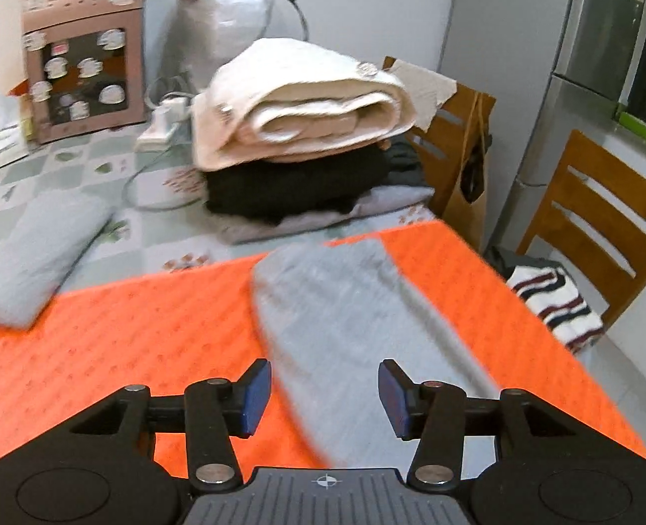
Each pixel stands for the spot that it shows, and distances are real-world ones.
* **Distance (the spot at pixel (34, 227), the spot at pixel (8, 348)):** 16.0 cm.
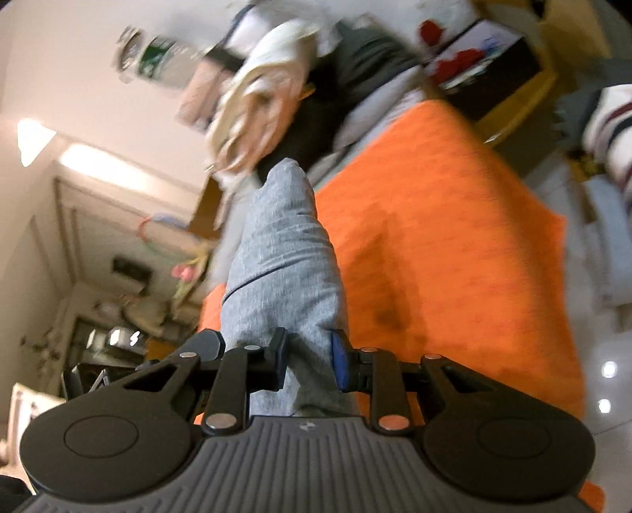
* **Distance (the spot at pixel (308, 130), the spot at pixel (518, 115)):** 55.3 cm.
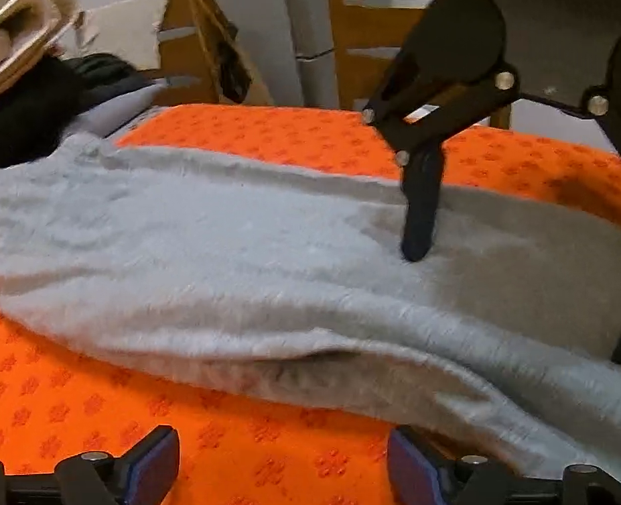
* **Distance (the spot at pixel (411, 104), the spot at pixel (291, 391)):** 13.3 cm.
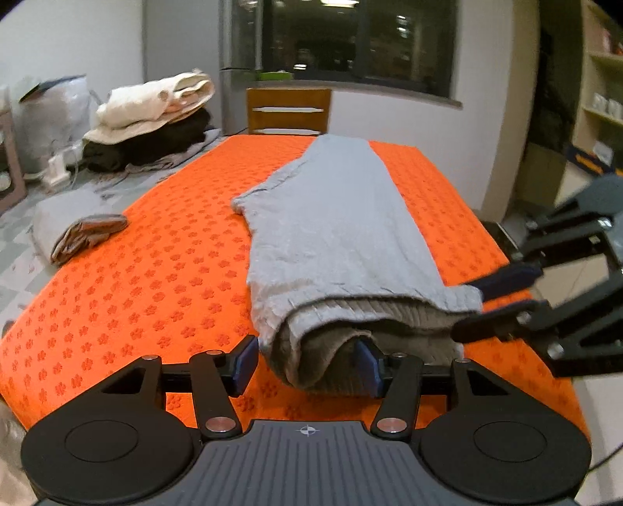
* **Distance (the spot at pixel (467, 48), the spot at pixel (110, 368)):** 234.2 cm.
